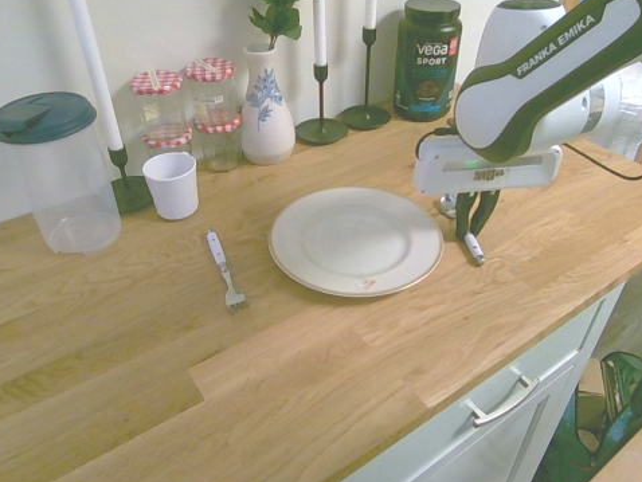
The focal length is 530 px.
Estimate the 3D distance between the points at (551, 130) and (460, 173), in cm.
19.4
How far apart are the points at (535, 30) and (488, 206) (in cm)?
27.0
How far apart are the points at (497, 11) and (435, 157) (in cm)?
18.8
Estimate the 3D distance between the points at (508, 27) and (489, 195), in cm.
24.9
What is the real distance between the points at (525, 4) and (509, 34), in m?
0.035
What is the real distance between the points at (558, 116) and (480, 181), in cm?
21.2
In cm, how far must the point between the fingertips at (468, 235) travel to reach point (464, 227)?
3.2
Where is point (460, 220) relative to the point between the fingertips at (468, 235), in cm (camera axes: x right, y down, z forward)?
-2.2, -2.3, -3.5
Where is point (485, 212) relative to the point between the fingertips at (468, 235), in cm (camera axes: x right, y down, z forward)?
1.4, -3.5, -4.0
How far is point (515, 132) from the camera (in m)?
0.507
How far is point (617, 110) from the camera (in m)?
0.555
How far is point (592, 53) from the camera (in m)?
0.425
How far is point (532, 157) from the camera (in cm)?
71.5
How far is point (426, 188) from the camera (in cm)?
72.3
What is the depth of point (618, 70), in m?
0.428
